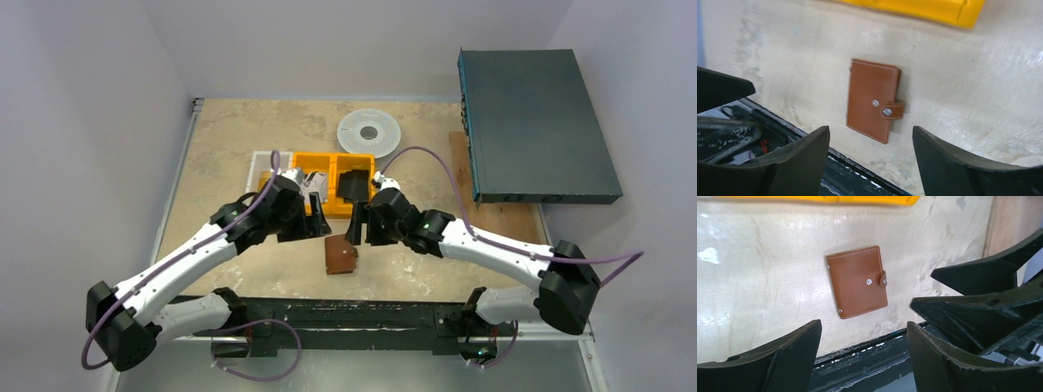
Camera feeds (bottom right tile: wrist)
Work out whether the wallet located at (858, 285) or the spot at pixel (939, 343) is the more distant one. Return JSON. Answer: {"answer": "wallet located at (858, 285)"}
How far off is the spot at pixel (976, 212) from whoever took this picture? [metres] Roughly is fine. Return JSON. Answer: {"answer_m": 0.38}
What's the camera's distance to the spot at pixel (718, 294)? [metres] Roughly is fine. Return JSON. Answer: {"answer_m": 0.21}
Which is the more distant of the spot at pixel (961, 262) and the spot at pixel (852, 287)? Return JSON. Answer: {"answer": "spot at pixel (961, 262)"}
